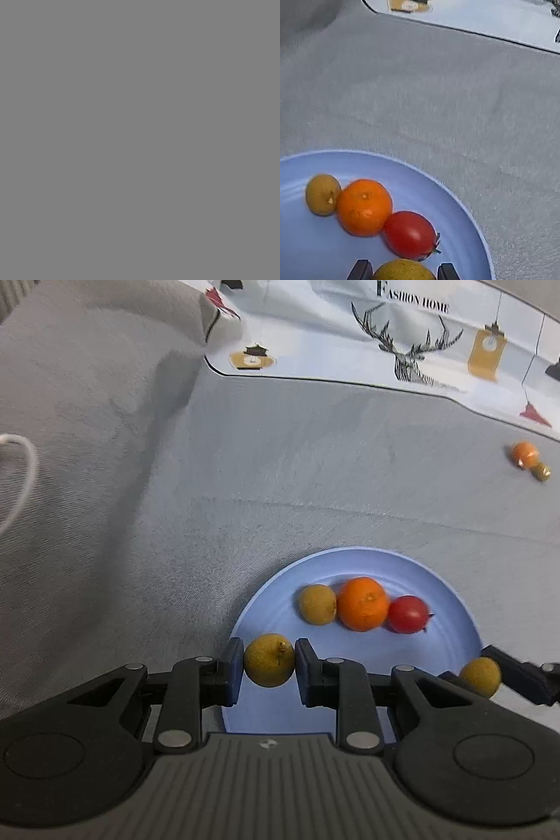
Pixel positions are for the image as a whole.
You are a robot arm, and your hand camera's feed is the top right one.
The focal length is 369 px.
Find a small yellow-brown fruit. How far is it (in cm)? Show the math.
Position in the image: (321, 194)
Edges: (315, 215), (328, 174)
Size in the image = sqrt((328 - 315)**2 + (215 - 174)**2) = 43 px
Real size ~ 3.0 cm
Distance from the camera = focal length * real size / size in the image = 369 * 3.0 / 43 = 25.7 cm
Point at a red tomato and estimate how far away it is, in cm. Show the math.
Position in the image: (410, 234)
Edges: (389, 216), (429, 255)
Size in the image = sqrt((429 - 389)**2 + (255 - 216)**2) = 56 px
Real size ~ 3.5 cm
Distance from the camera = focal length * real size / size in the image = 369 * 3.5 / 56 = 23.1 cm
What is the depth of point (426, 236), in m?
0.228
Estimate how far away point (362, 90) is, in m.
0.352
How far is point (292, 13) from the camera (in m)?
0.342
